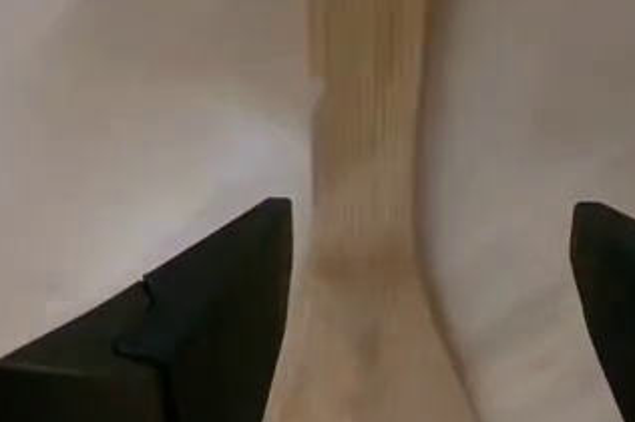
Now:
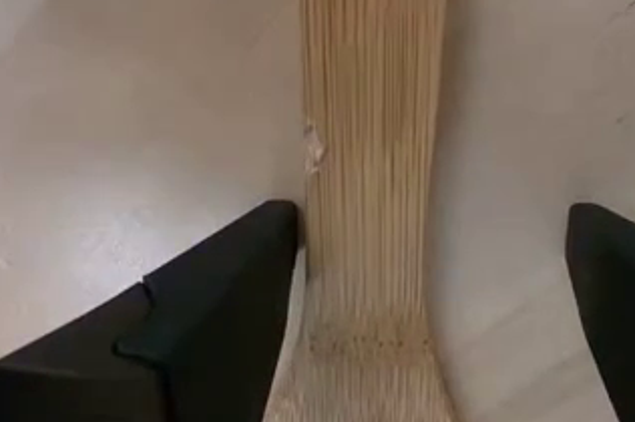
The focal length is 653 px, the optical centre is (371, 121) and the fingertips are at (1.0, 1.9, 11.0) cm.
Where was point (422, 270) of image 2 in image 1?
[412, 204]
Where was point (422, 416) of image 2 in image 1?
[414, 337]
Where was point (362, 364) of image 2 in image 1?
[359, 283]
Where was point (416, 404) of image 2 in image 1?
[408, 325]
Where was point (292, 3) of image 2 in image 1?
out of view
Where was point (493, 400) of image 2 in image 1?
[481, 321]
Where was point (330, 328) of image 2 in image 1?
[332, 248]
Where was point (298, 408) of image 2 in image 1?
[305, 319]
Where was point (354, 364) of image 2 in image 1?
[352, 282]
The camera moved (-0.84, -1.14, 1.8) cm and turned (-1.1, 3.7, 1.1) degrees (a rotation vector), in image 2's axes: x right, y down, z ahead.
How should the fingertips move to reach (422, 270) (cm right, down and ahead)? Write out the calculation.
Match in image 1: (412, 204)
Lens distortion: small
Without the rotation = (412, 204) rotated by (1.1, -3.7, -1.1) degrees = (371, 191)
Parallax in y = 191 − 270 = -79 px
Pixels from centre = 191 − 121 = 70 px
Depth = (focal length × move down − pixels from centre × move ahead) ÷ parallax = (653 × (-1.14) − 70 × 1.8) ÷ (-79) = (-744.42 − 126) ÷ (-79) = -870.42 ÷ (-79) = 11.0 cm
Right of the camera = (x − centre x) × depth ÷ focal length = (422 − 371) × 11.0 ÷ 653 = 0.9 cm
Down from the camera = (y − centre y) × depth ÷ focal length = (270 − 121) × 11.0 ÷ 653 = 2.5 cm
From the fingertips = (right, down, depth) − fingertips = (0.9, 2.5, 11.0) − (1.0, 1.9, 11.0) = (-0.1, 0.6, 0.0) cm
Between the fingers? yes
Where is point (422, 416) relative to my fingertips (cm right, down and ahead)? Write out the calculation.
Match in image 1: (414, 337)
Lens distortion: small
Without the rotation = (414, 337) rotated by (1.1, -3.7, -1.1) degrees = (376, 322)
Parallax in y = 322 − 416 = -94 px
Pixels from centre = 322 − 121 = 201 px
Depth = (focal length × move down − pixels from centre × move ahead) ÷ parallax = (653 × (-1.14) − 201 × 1.8) ÷ (-94) = (-744.42 − 361.8) ÷ (-94) = -1106.22 ÷ (-94) = 11.8 cm
Right of the camera = (x − centre x) × depth ÷ focal length = (422 − 371) × 11.8 ÷ 653 = 0.9 cm
Down from the camera = (y − centre y) × depth ÷ focal length = (416 − 121) × 11.8 ÷ 653 = 5.3 cm
From the fingertips = (right, down, depth) − fingertips = (0.9, 5.3, 11.8) − (1.0, 1.9, 11.0) = (-0.1, 3.4, 0.8) cm
Between the fingers? no
